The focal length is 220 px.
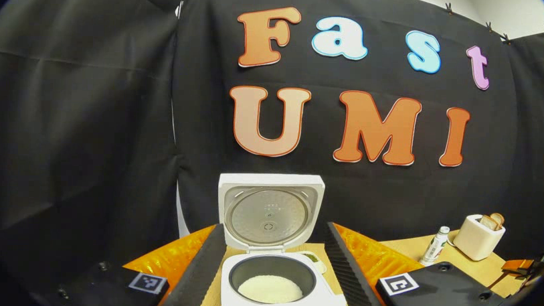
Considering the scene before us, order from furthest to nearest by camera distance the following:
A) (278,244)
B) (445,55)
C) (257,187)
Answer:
1. (445,55)
2. (278,244)
3. (257,187)

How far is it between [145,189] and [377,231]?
3.430 feet

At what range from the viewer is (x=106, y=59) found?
0.46 m

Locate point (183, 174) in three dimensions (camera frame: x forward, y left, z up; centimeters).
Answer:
(97.3, 43.2, -12.3)

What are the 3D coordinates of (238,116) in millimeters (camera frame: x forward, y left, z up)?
(884, 142, 172)

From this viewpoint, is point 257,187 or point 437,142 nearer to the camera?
point 257,187

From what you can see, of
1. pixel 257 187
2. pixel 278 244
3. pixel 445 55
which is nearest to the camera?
pixel 257 187

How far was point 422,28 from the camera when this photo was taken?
0.65m

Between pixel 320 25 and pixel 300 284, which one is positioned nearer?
pixel 300 284

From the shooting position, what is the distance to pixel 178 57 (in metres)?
0.84

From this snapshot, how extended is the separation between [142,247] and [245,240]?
538mm

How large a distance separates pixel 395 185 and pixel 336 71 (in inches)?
23.83

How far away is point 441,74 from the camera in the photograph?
68.0 cm

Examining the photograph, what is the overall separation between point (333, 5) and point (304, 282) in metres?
1.18

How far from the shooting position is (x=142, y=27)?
1.895ft

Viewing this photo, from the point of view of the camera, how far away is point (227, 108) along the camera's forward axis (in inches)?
35.30

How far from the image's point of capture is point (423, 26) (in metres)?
0.65

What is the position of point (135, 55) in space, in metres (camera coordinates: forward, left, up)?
(0.592, 0.508, 0.395)

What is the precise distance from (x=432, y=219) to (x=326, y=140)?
0.74 meters

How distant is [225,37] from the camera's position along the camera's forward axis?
2.660 ft

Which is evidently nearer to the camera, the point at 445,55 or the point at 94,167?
the point at 94,167

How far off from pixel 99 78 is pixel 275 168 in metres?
0.77

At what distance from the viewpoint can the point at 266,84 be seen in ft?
2.72
